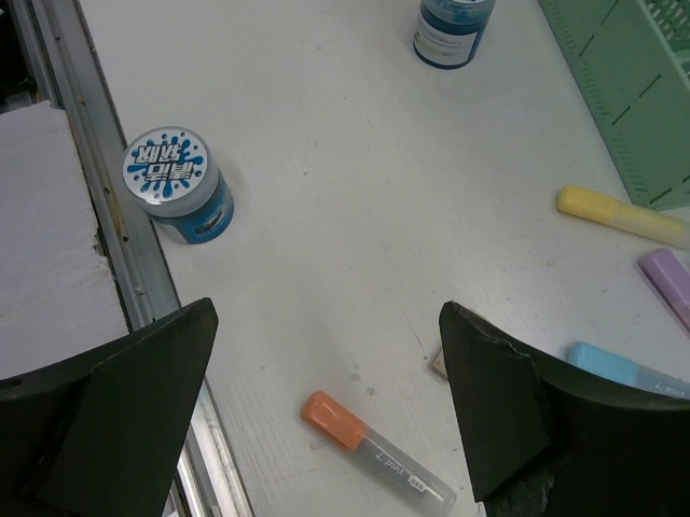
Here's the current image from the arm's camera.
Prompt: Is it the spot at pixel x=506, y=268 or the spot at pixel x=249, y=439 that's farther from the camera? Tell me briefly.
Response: The spot at pixel x=506, y=268 sits farther back.

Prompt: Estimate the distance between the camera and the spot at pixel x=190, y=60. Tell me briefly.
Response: Somewhere near 41.1 centimeters.

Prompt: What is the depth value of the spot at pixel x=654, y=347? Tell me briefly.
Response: It's 32.5 centimeters away.

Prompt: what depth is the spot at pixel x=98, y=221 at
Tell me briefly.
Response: 35.3 centimeters or so.

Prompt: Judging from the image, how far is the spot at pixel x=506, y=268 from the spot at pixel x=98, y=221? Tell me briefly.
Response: About 34.2 centimeters, straight-line.

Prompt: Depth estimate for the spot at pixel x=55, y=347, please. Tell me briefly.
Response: Around 31.4 centimeters.

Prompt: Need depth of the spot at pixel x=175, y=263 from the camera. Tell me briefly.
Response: Roughly 34.1 centimeters.

